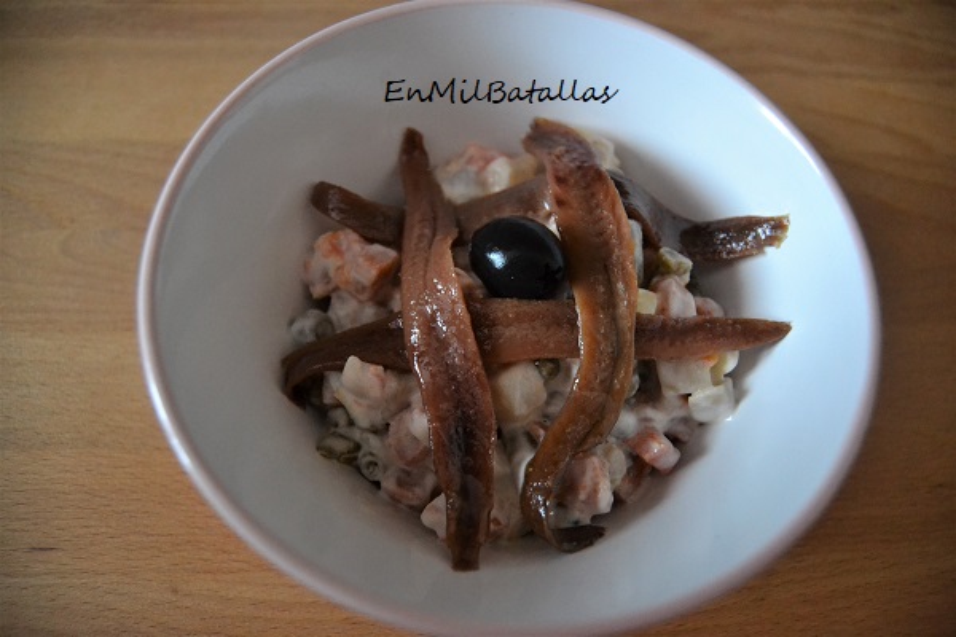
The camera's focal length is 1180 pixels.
The brown anchovy strip at pixel [526, 336]: how long in inches? Just the number. 3.7
Set the gripper width for the brown anchovy strip at pixel [526, 336]: how wide is it in inches? Just the number. 0.4
Is the black olive small enough across to fit a 1.1 in opening? (Y/N) Y
How far is the brown anchovy strip at pixel [526, 336] from me, looking through this camera in inches? Just the number. 8.4
